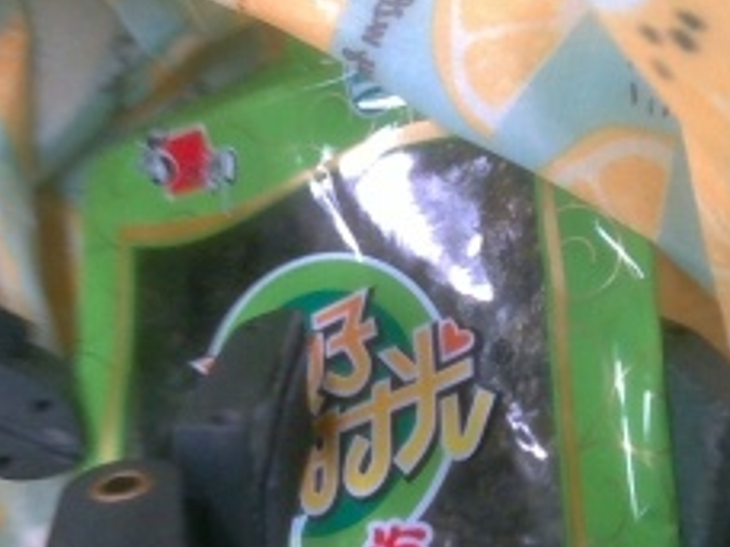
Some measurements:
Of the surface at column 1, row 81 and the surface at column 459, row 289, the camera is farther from the surface at column 1, row 81.
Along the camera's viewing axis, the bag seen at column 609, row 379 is 9 centimeters out.
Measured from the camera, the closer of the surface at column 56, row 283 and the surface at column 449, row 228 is the surface at column 449, row 228.
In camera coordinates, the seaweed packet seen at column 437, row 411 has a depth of 11 centimeters.
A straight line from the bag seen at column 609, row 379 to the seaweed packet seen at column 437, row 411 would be 3 centimeters long.
